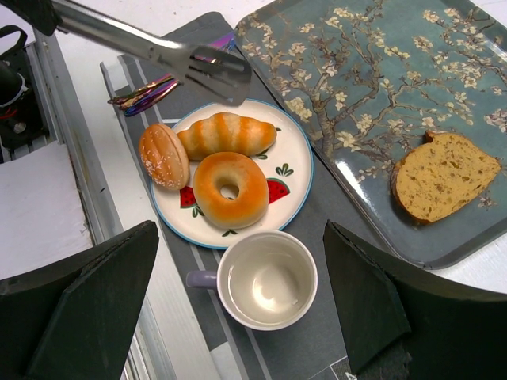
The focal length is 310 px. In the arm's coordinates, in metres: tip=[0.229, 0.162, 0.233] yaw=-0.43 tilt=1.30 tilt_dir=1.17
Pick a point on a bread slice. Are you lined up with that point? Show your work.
Bread slice: pixel (446, 172)
Going straight down, the gripper lands at: (270, 285)
Offset right in the image ≈ 0.198 m
Offset up in the image ≈ 0.114 m
Image right, in the arm's axes = (cos(yaw), sin(yaw)) = (cos(-0.43), sin(-0.43)) = (0.909, -0.417)
Image up, in the arm's axes = (-sin(yaw), cos(yaw)) = (0.417, 0.909)
Move = offset right × image right + offset up × image up = 0.198 × (0.909, -0.417) + 0.114 × (0.417, 0.909) = (0.228, 0.021) m
Target = tip + move = (0.229, 0.162) + (0.228, 0.021) = (0.457, 0.183) m
Distance to move = √(0.228² + 0.021²) = 0.229 m
Lined up (within 0.02 m)? 0.229 ≥ 0.02, so no
